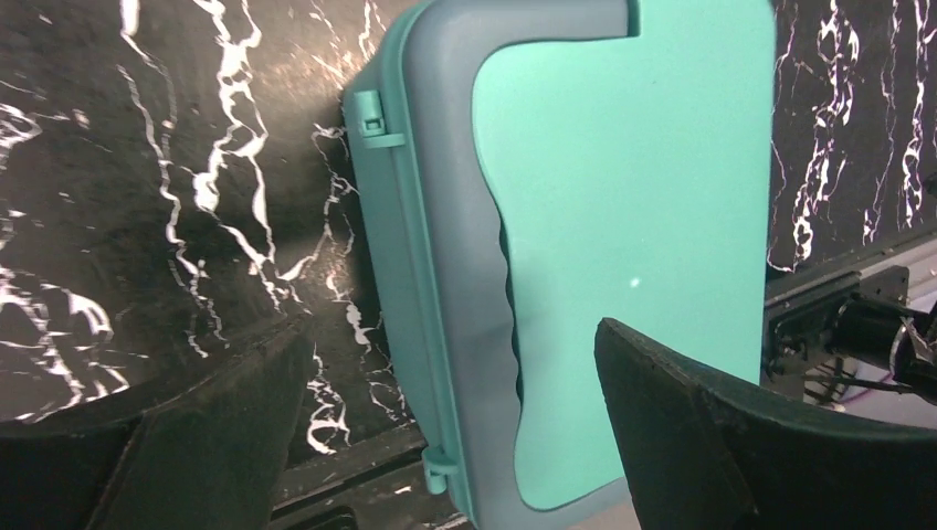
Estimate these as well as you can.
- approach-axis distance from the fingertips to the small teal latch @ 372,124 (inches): 2.3
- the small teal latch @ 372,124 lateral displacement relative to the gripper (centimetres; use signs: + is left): 2.7
